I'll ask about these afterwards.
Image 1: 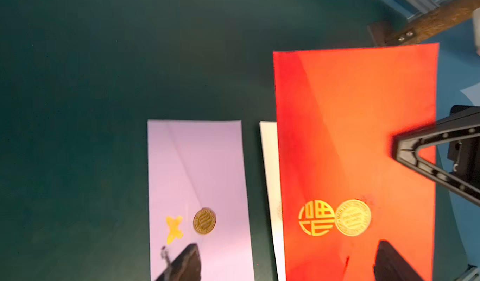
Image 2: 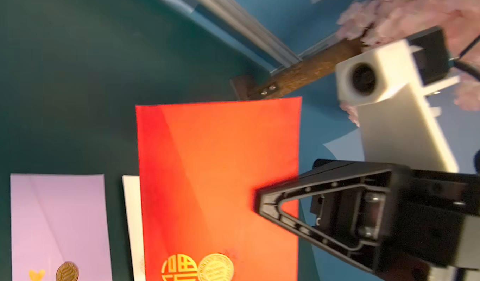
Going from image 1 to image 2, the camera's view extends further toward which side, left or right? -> right
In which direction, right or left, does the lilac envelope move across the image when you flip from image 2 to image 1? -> right
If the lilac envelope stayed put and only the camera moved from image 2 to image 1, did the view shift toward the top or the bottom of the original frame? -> the bottom
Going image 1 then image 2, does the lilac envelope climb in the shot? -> no
